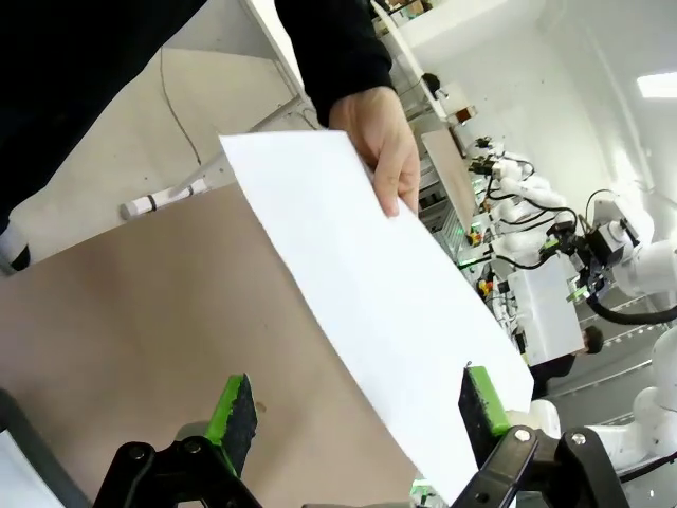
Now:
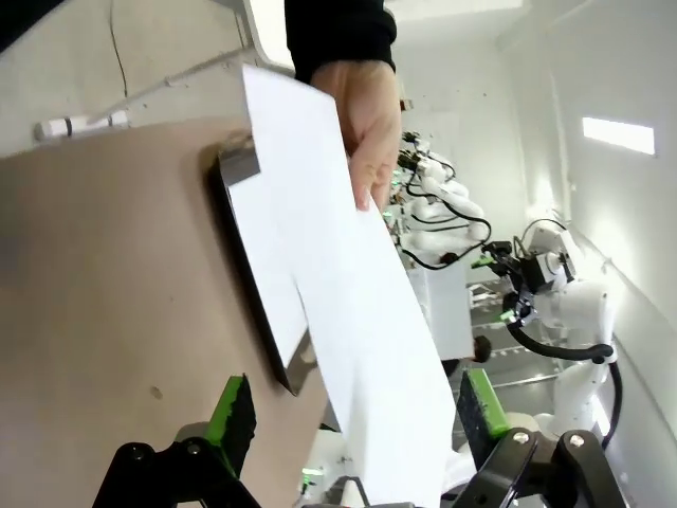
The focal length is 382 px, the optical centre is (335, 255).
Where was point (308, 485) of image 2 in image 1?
[427, 496]
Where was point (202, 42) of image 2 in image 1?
[259, 100]
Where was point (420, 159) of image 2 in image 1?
[494, 162]
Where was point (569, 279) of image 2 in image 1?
[635, 243]
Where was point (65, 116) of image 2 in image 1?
[147, 194]
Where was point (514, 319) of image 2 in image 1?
[588, 294]
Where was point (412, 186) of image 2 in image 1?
[492, 191]
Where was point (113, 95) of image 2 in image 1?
[188, 166]
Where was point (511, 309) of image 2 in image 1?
[584, 285]
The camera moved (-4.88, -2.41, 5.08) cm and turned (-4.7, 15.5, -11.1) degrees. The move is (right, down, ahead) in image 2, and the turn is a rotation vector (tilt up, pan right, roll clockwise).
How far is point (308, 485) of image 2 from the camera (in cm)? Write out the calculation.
In image 1: (427, 496)
Lens distortion: too large to triangulate
Depth ≈ 83.6 cm
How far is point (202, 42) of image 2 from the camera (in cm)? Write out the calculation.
In image 1: (259, 100)
Lens distortion: too large to triangulate
Depth ≈ 200.4 cm
